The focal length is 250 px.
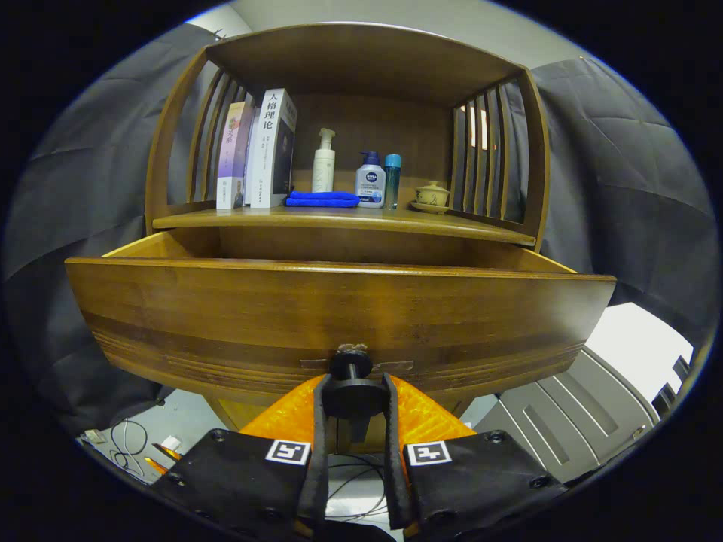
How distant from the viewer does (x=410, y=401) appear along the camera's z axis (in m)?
0.10

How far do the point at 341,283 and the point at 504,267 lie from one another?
0.984 feet

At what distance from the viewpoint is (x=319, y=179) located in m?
0.46

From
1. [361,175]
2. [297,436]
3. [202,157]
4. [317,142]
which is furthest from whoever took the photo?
[317,142]

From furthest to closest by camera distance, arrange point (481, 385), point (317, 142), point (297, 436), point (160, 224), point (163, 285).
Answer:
point (317, 142) > point (160, 224) > point (481, 385) > point (163, 285) > point (297, 436)

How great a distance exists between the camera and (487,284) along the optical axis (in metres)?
0.13

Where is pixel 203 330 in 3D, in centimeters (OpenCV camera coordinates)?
(-10.3, 4.3, 13.2)

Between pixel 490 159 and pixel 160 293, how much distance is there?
1.753ft

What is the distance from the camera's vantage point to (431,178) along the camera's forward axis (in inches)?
23.16

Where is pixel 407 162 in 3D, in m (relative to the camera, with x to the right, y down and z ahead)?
(0.117, -0.321, 0.570)

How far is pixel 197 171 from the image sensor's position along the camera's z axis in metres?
0.34

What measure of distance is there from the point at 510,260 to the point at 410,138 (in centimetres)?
45.6

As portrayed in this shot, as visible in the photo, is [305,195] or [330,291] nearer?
[330,291]

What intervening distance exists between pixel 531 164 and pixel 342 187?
0.43 m

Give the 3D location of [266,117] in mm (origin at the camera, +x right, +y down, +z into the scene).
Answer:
(-161, -301, 318)

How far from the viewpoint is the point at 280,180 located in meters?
0.42

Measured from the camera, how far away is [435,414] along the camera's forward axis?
0.08m

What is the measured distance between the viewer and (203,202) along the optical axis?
363 mm

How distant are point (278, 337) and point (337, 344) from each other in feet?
0.12

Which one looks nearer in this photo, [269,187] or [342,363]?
[342,363]

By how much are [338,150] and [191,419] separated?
3.548 feet

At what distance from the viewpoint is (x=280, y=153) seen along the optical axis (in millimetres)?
384

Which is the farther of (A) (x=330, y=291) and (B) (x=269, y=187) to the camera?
(B) (x=269, y=187)
